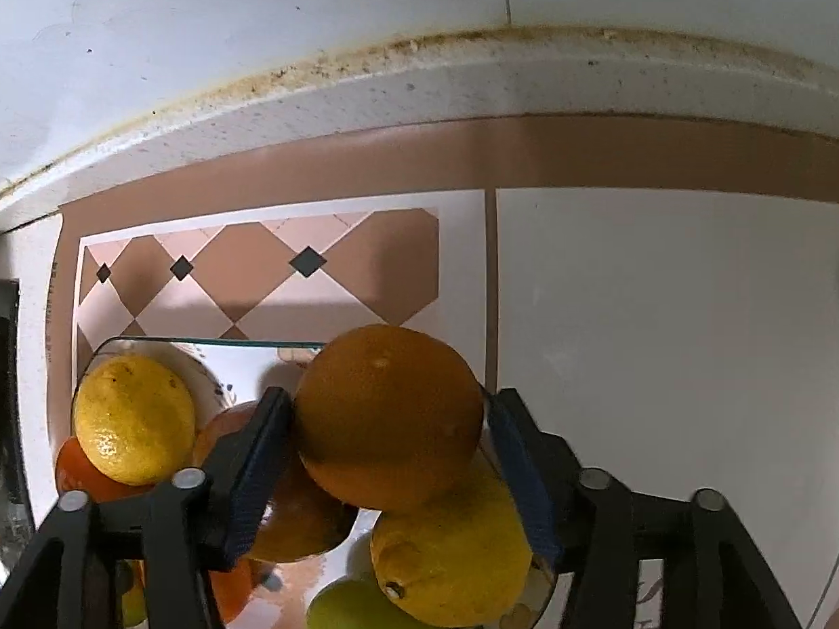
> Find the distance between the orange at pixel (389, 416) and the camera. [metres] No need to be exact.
0.09 m or so.
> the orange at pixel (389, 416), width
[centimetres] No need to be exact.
Roughly 5 cm.
